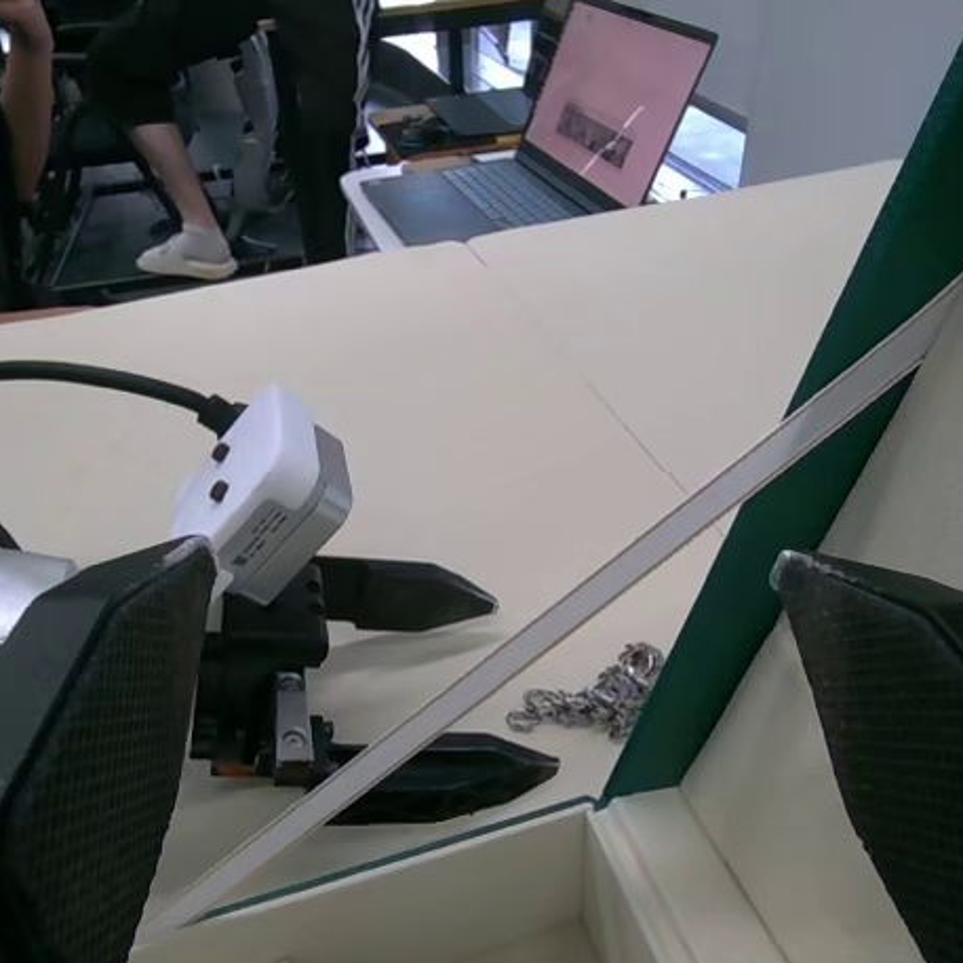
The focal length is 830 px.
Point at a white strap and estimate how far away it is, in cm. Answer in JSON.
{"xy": [896, 357], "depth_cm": 14.1}
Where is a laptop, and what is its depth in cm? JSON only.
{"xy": [626, 72], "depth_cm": 98.2}
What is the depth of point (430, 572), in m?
0.30
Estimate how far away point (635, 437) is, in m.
0.42
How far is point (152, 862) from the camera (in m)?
0.08
